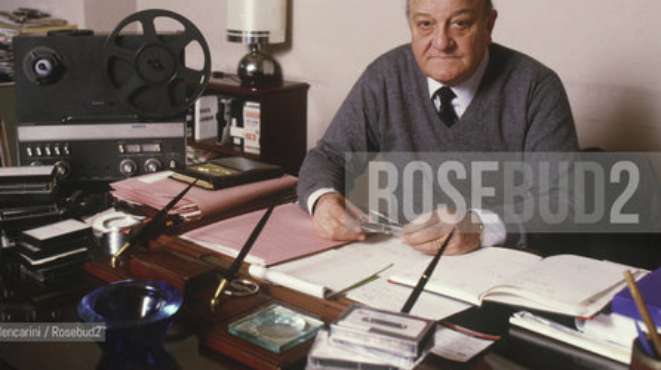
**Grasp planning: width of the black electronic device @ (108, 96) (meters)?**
0.445 m

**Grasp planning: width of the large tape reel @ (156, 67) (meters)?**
0.239 m

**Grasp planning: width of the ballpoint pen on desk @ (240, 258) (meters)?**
0.012 m

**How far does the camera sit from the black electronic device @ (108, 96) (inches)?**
92.9 in

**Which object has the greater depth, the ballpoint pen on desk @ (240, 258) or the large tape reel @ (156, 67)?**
the large tape reel

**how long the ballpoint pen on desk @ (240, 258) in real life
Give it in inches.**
8.1 in

